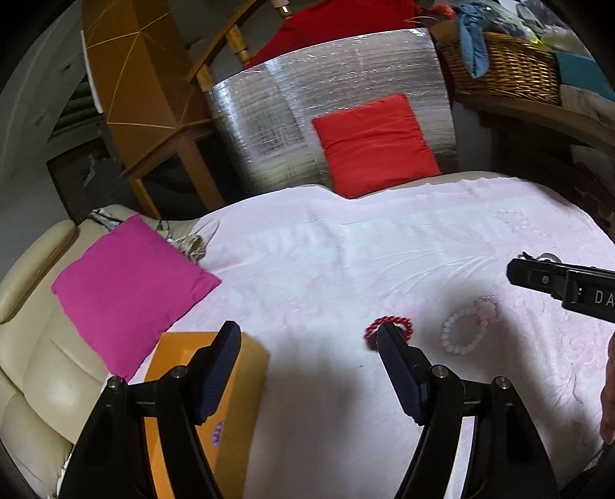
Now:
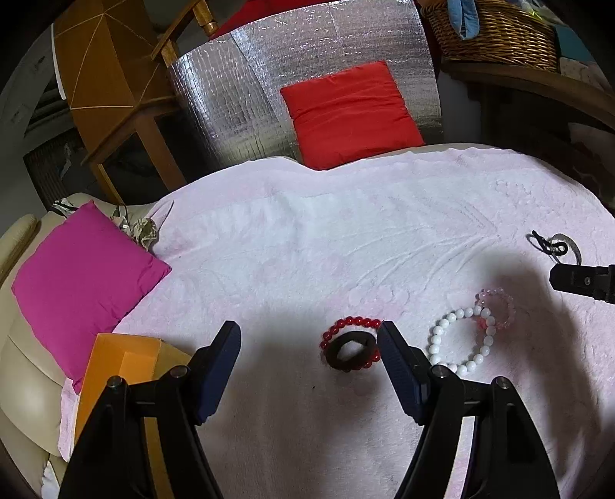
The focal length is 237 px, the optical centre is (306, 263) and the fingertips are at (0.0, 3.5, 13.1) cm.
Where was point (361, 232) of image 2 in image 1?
[391, 254]
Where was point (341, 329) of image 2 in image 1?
[379, 325]
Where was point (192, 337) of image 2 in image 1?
[257, 335]
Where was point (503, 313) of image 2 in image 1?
[493, 312]
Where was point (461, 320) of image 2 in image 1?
[464, 317]
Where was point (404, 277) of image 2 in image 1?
[424, 288]
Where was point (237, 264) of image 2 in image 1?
[289, 277]
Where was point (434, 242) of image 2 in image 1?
[446, 262]
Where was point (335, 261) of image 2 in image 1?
[373, 276]
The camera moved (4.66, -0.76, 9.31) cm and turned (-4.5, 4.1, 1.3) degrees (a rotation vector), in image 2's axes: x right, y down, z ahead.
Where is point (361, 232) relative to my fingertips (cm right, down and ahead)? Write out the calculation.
In image 1: (391, 254)
Lens distortion: too large to triangulate
Depth by eye ≈ 32.3 cm
Right of the camera ≈ 7.7 cm
Down from the camera ≈ -4.4 cm
Offset = (right, down, depth) - fingertips = (7.7, -4.4, 32.3) - (0.0, 3.5, 13.1) = (7.7, -7.9, 19.2) cm
Between the fingers? no
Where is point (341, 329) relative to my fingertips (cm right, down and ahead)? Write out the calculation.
In image 1: (379, 325)
Lens distortion: too large to triangulate
Depth by eye ≈ 22.6 cm
Right of the camera ≈ 3.4 cm
Down from the camera ≈ 6.5 cm
Offset = (right, down, depth) - fingertips = (3.4, 6.5, 22.6) - (0.0, 3.5, 13.1) = (3.4, 3.0, 9.5) cm
Between the fingers? no
